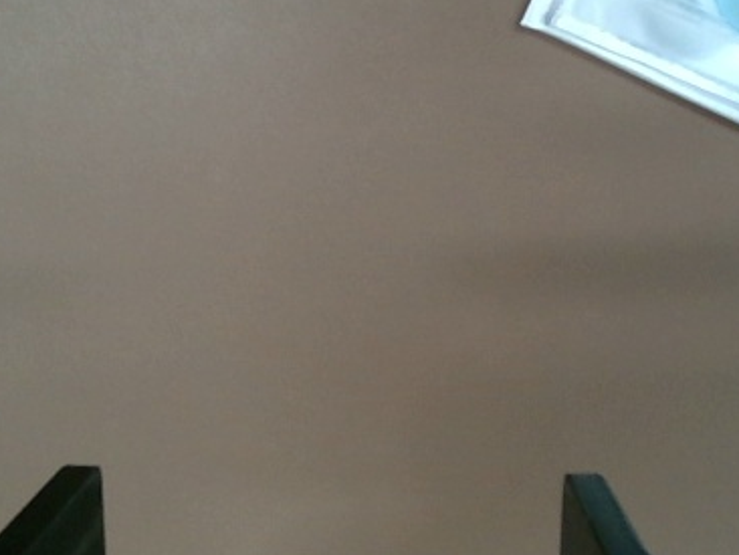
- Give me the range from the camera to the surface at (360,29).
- 45.2 cm.
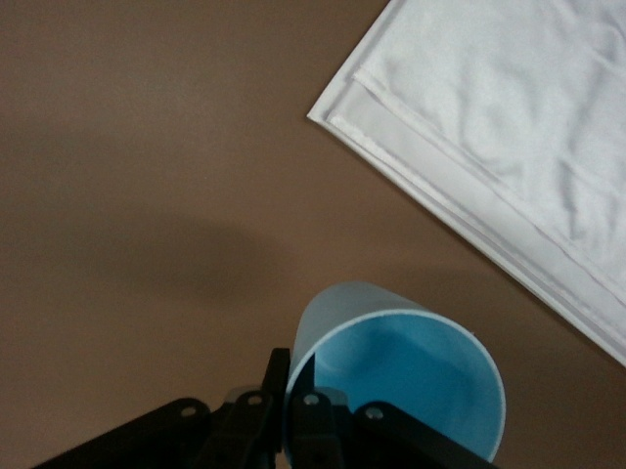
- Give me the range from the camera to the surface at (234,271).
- 33.7 cm.
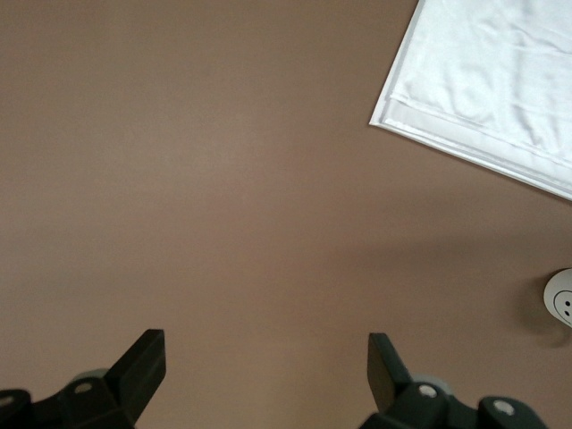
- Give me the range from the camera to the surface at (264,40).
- 58.8 cm.
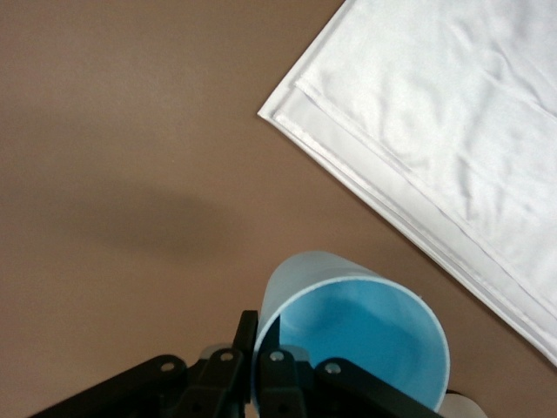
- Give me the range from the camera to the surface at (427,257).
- 37.4 cm.
